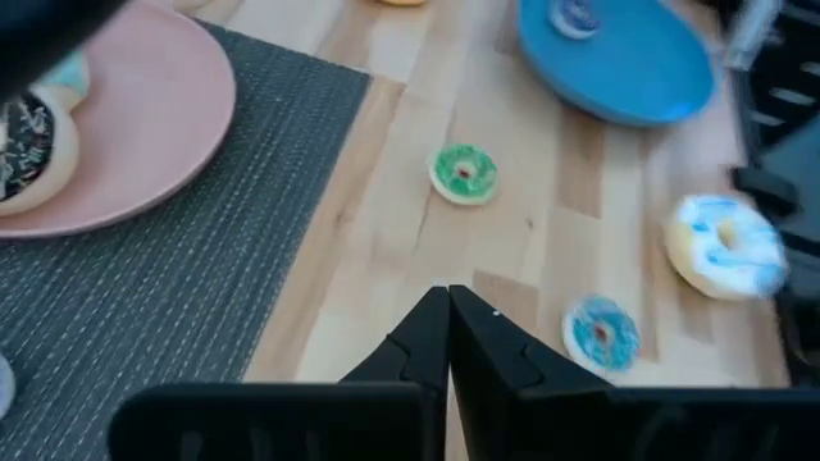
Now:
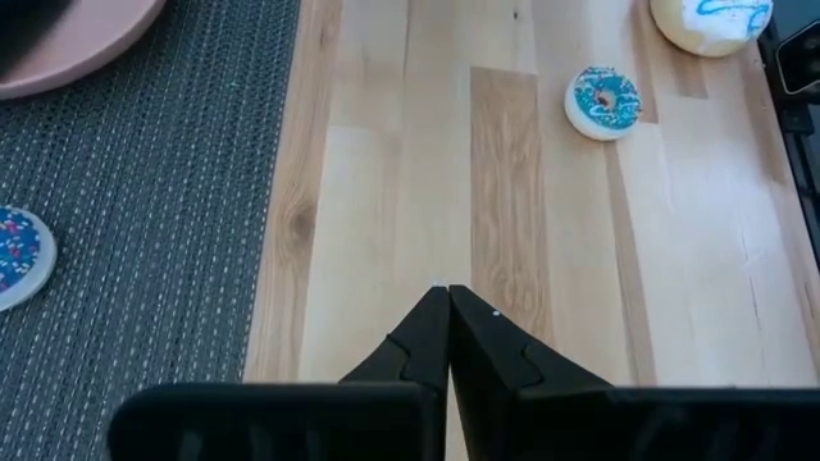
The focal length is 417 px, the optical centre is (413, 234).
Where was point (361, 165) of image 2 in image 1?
[343, 359]
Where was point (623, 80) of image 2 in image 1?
[624, 316]
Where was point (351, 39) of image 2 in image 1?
[367, 223]
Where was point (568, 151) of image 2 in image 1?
hidden
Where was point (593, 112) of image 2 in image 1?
[589, 349]
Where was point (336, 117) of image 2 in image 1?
[331, 301]
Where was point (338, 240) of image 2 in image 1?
hidden
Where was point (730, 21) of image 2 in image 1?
[741, 274]
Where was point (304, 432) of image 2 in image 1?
on the gripper
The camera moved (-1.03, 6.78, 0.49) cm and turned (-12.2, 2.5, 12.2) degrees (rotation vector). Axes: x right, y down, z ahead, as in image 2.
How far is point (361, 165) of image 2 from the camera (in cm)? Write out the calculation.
Match in image 1: (343, 359)
Lens distortion: small
Without the rotation = (343, 359) rotated by (12.2, -2.5, -12.2) degrees = (345, 281)
Shift in y = 281 − 165 = 116 px
Pixels from centre = 281 − 234 = 47 px
Depth = (focal length × move down − pixels from centre × move ahead) ÷ shift = (417 × 6.78 − 47 × 0.49) ÷ 116 = (2827.26 − 23.03) ÷ 116 = 2804.23 ÷ 116 = 24.2 cm
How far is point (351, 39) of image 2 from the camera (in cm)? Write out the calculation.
Match in image 1: (367, 223)
Lens distortion: small
Without the rotation = (367, 223) rotated by (12.2, -2.5, -12.2) degrees = (336, 145)
Shift in y = 145 − 39 = 106 px
Pixels from centre = 145 − 234 = -89 px
Depth = (focal length × move down − pixels from centre × move ahead) ÷ shift = (417 × 6.78 − (-89) × 0.49) ÷ 106 = (2827.26 − (-43.61)) ÷ 106 = 2870.87 ÷ 106 = 27.1 cm
